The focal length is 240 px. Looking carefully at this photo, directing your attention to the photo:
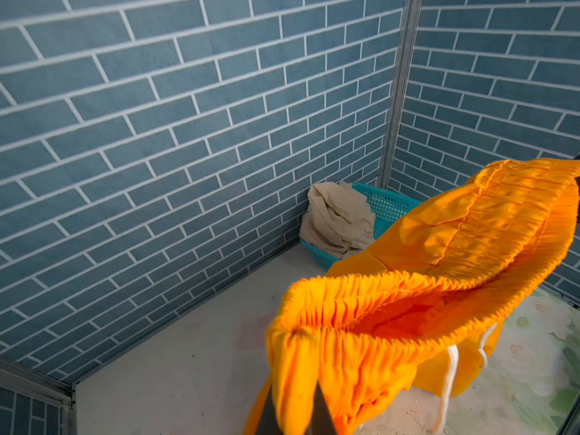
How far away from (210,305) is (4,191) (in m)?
0.49

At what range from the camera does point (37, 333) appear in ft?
1.62

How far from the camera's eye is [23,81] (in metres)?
0.35

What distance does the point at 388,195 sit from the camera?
2.649ft

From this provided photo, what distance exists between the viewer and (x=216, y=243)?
0.68m

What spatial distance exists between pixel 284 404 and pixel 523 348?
2.544 feet

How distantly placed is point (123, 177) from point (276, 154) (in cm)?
35.3

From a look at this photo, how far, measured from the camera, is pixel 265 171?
67.4 centimetres

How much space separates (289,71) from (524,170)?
20.20 inches

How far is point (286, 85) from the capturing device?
0.60m

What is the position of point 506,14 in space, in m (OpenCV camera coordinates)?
(0.477, -0.416, 0.560)

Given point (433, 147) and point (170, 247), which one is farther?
point (433, 147)

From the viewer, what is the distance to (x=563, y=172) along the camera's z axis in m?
0.19

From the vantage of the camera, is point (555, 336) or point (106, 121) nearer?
point (106, 121)

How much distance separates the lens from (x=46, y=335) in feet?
1.66

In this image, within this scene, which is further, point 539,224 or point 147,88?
point 147,88

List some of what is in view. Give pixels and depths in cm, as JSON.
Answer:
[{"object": "beige shorts", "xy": [334, 222], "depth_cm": 69.3}, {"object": "basket", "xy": [391, 203], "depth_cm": 81.2}]

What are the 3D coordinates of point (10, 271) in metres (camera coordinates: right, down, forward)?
(-0.483, 0.086, 0.423)
